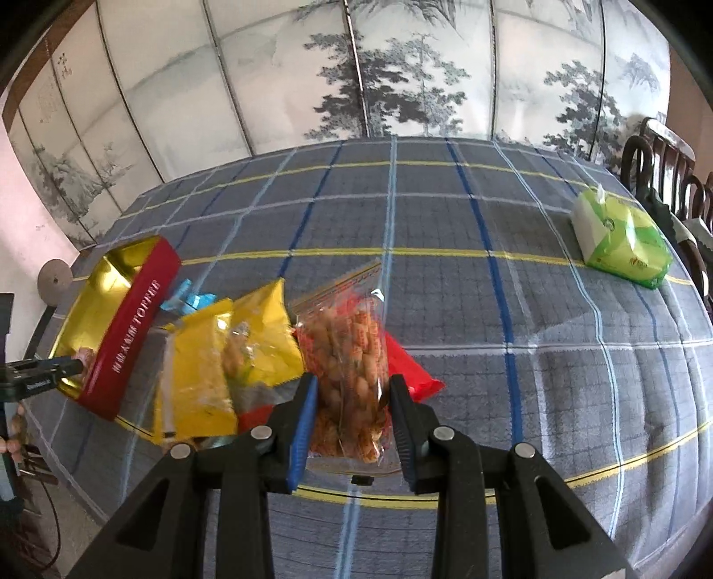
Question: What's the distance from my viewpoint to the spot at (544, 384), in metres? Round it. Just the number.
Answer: 0.16

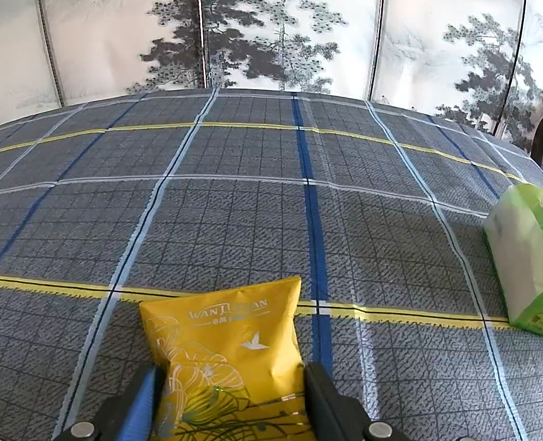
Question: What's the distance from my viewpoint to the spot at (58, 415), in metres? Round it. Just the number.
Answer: 0.09

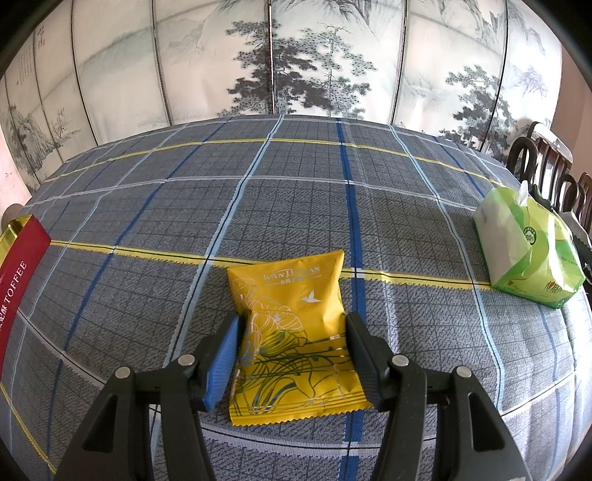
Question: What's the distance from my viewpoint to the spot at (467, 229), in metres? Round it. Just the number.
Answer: 0.18

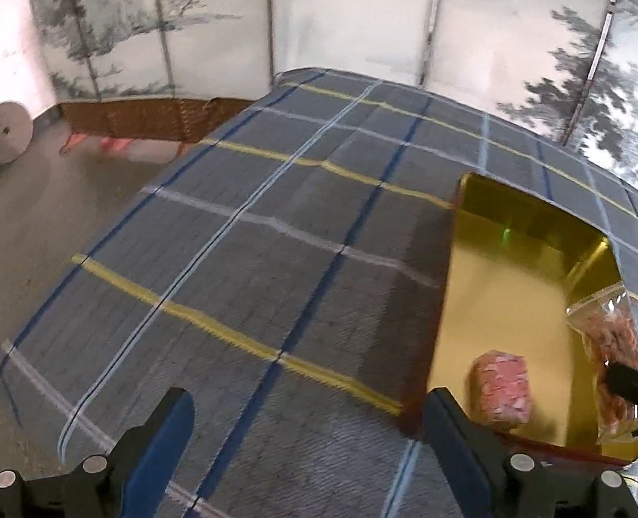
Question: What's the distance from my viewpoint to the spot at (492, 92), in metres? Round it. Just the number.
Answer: 0.89

